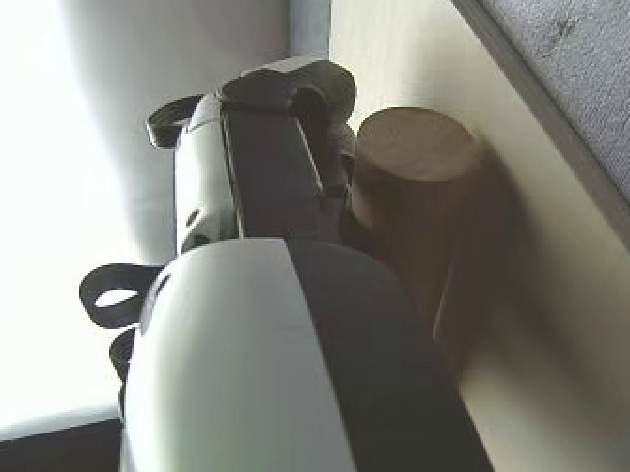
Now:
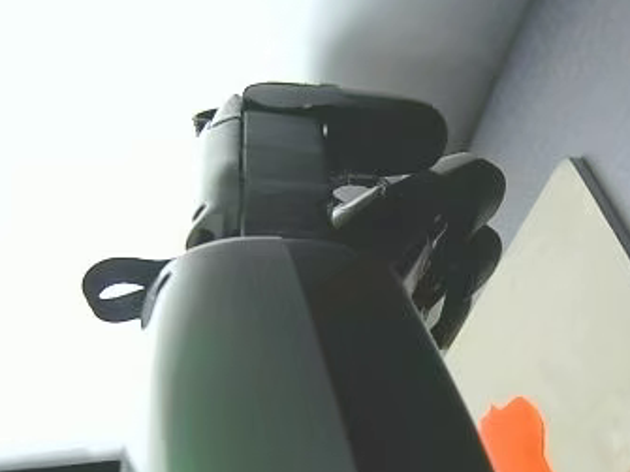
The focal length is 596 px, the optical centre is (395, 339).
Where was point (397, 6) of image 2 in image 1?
out of view
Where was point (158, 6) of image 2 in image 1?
out of view
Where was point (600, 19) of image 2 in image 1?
out of view
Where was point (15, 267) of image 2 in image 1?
out of view
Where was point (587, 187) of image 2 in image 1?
out of view
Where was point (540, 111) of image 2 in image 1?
out of view
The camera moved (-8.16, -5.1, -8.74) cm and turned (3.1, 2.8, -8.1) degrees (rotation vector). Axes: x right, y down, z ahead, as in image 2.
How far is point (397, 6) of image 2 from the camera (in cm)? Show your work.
Same point in image 1: out of view, so can't triangulate
Depth ~ 29.4 cm
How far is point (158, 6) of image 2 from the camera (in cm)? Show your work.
Same point in image 1: out of view, so can't triangulate
Depth ~ 27.9 cm
